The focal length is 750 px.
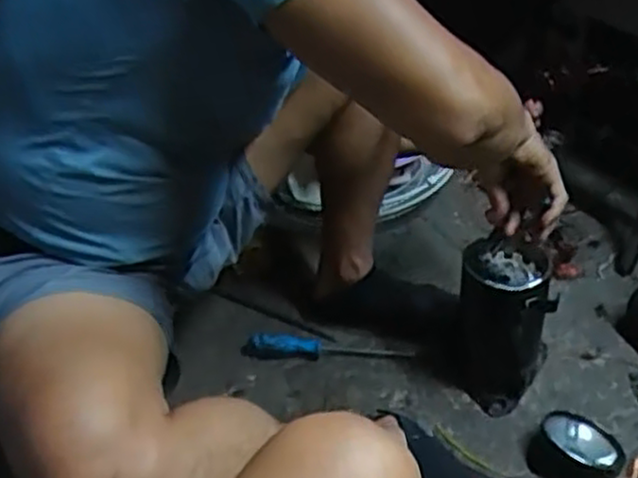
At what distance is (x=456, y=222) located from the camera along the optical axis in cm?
141.9

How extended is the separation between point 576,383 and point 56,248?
74.5 centimetres

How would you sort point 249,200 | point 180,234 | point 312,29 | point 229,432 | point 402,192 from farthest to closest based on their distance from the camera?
point 402,192
point 249,200
point 180,234
point 229,432
point 312,29

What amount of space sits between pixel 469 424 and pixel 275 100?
528mm

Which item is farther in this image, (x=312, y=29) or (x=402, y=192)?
(x=402, y=192)

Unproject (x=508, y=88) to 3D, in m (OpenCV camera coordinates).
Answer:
(0.182, -0.145, 0.724)

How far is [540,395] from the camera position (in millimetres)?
1087

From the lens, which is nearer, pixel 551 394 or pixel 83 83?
pixel 83 83

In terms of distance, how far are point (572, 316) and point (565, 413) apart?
8.77 inches

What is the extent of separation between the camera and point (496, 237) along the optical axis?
3.303 ft

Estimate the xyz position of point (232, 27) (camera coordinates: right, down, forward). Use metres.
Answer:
(-0.084, -0.204, 0.728)

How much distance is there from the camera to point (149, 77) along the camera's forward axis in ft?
2.48

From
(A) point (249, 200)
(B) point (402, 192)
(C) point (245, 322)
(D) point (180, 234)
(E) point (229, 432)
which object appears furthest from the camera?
(B) point (402, 192)

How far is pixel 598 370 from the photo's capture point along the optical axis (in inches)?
43.77

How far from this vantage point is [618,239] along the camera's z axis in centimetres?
131.7

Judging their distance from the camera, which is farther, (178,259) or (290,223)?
(290,223)

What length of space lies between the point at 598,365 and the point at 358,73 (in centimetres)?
71.2

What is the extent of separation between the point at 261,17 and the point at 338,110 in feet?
0.87

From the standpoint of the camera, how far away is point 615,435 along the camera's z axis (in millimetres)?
1028

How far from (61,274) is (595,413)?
29.04 inches

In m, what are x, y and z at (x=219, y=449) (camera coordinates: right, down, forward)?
(-0.091, 0.192, 0.689)

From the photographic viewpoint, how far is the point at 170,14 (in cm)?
72.0

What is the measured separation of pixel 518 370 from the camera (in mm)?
1028
